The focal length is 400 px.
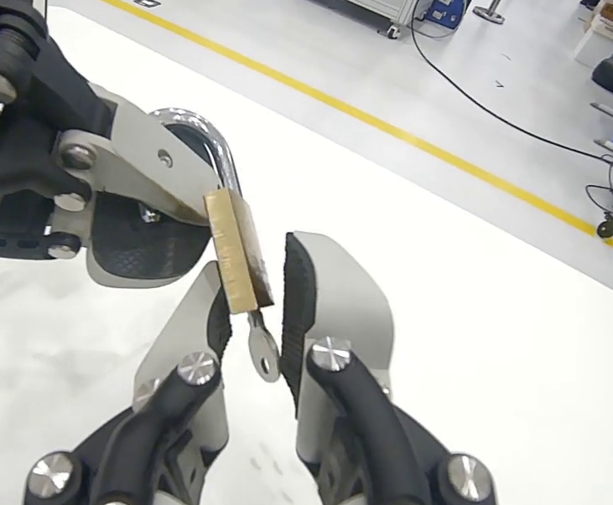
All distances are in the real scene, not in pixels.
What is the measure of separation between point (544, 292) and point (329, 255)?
1.112 ft

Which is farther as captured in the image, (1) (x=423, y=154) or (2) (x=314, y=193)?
(1) (x=423, y=154)

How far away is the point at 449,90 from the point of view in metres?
2.49

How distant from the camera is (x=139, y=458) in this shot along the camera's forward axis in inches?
2.52

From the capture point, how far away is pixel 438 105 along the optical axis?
2306 mm

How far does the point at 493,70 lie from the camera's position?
2.93m

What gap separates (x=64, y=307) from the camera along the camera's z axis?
0.24m

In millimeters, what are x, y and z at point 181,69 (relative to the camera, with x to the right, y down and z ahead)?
(-143, -217, 458)

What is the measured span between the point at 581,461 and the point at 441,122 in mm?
2125

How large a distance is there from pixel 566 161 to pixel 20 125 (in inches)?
103.91

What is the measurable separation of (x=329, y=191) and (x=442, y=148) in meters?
1.77

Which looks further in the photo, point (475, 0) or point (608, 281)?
point (475, 0)

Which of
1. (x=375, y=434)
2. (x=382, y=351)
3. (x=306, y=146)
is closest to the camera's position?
(x=375, y=434)

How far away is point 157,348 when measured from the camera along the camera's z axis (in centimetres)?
9.3

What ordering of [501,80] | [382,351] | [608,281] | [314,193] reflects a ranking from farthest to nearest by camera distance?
[501,80] → [608,281] → [314,193] → [382,351]

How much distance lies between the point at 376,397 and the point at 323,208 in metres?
0.30

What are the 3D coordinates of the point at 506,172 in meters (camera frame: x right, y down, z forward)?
(0.938, -0.378, 2.009)

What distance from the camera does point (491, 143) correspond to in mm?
2172

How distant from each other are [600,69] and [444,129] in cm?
221.1

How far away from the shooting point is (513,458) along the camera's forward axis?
267 millimetres

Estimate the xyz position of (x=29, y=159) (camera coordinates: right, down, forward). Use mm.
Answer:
(-63, -22, 84)

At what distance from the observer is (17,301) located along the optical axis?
23.0 centimetres

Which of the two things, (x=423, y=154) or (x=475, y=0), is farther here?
(x=475, y=0)
